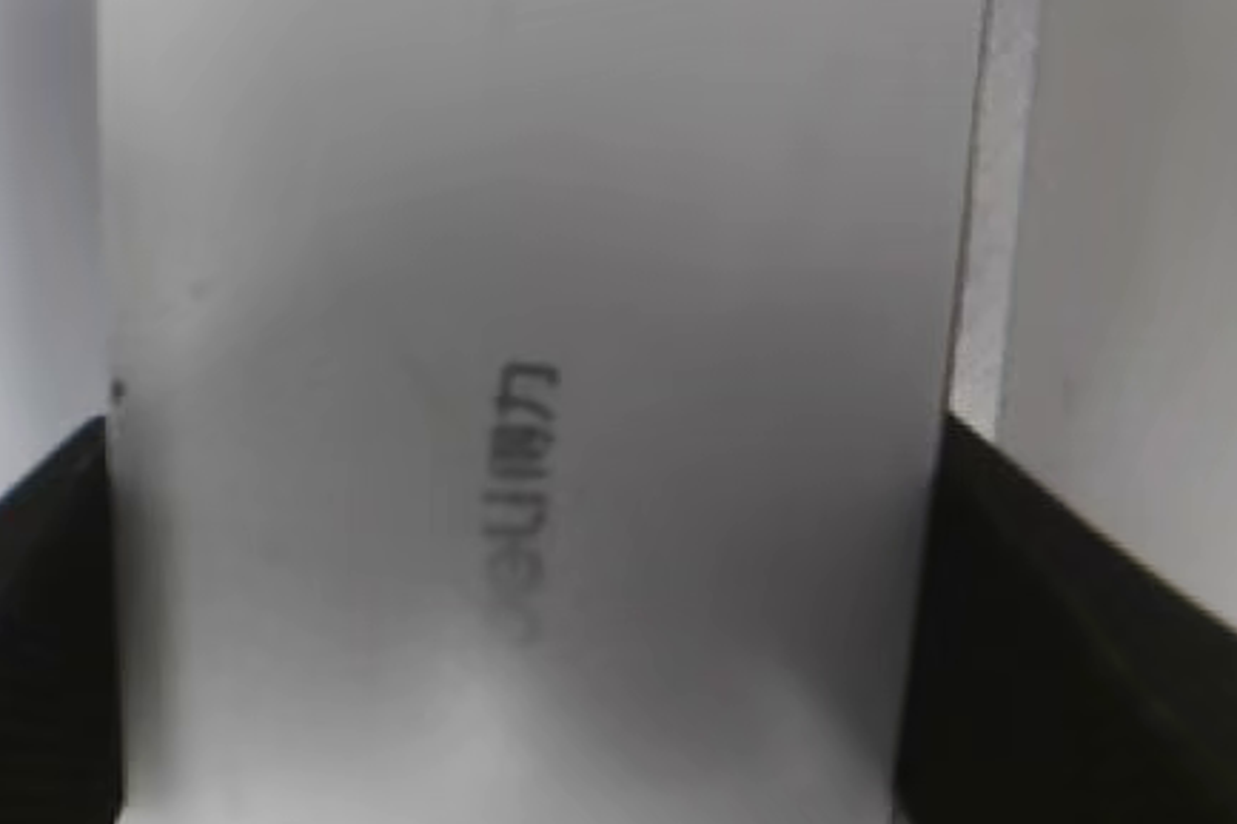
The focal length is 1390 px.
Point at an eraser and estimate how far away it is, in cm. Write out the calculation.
Position in the image: (545, 232)
Edge pixels: (109, 259), (956, 259)
Span in pixels = 956 - 109 = 847 px
Actual span ~ 6.0 cm
Depth = focal length * actual span / span in pixels = 1390 * 6.0 / 847 = 9.8 cm
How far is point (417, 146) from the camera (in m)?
0.10
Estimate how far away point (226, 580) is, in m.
0.10
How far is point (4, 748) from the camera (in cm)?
8.2
